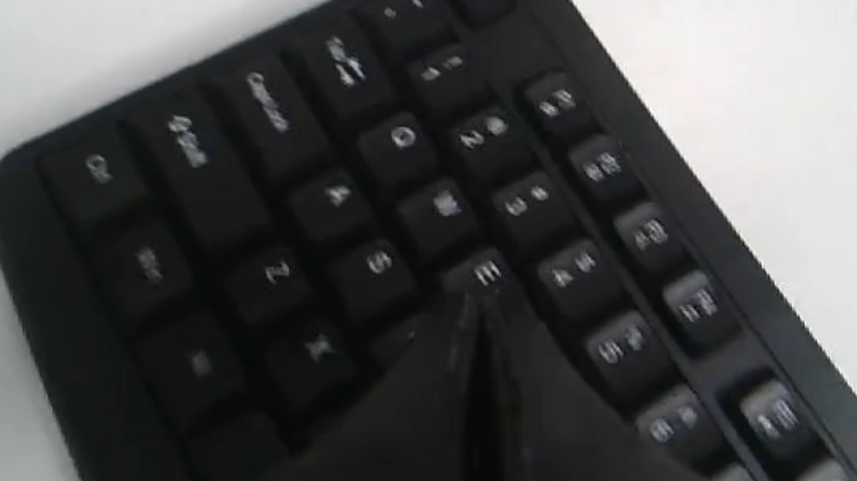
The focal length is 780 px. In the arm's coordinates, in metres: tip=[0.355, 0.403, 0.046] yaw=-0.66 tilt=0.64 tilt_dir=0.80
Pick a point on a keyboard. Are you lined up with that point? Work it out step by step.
Keyboard: at (227, 246)
Where the gripper would land if it went straight down: (446, 393)
Offset right in the picture ≈ -0.048 m
Offset up in the picture ≈ 0.029 m
Picture right, in the arm's axes = (cos(yaw), sin(yaw)) = (cos(-0.66), sin(-0.66)) = (0.790, -0.613)
Picture up, in the arm's axes = (-sin(yaw), cos(yaw)) = (0.613, 0.790)
Move = offset right · picture right + offset up · picture up = -0.048 · (0.790, -0.613) + 0.029 · (0.613, 0.790) = (-0.020, 0.052) m
Goal = tip + move = (0.355, 0.403) + (-0.020, 0.052) = (0.335, 0.455) m
Length of the move = √((-0.020)² + 0.052²) = 0.056 m
Lined up (within 0.02 m)? 0.056 ≥ 0.02, so no
